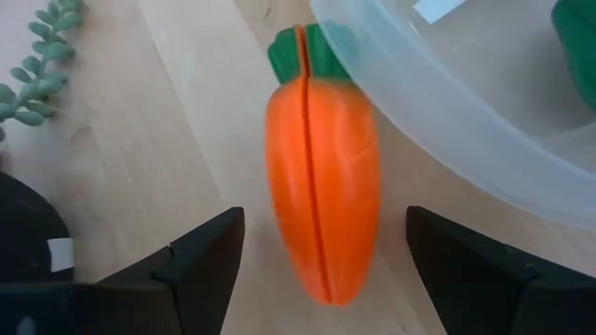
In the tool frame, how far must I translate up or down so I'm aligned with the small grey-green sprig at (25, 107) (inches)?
up by 1.4 in
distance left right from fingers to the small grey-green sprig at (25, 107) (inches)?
left by 5.8 in
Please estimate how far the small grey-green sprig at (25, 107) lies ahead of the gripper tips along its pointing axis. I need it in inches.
2.1 in
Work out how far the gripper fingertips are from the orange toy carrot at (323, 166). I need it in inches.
1.2 in
